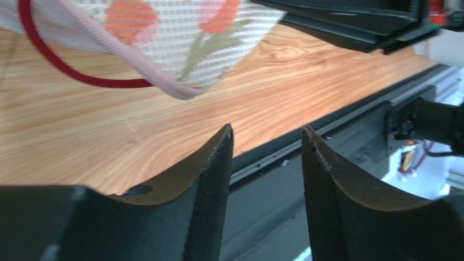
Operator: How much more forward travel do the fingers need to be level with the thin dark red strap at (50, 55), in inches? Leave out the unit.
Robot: 0.9
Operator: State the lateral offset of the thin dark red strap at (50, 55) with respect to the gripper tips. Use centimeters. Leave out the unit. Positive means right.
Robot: -10.2
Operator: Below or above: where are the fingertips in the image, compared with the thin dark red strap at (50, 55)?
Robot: below
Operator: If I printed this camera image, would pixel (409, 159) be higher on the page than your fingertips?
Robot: no
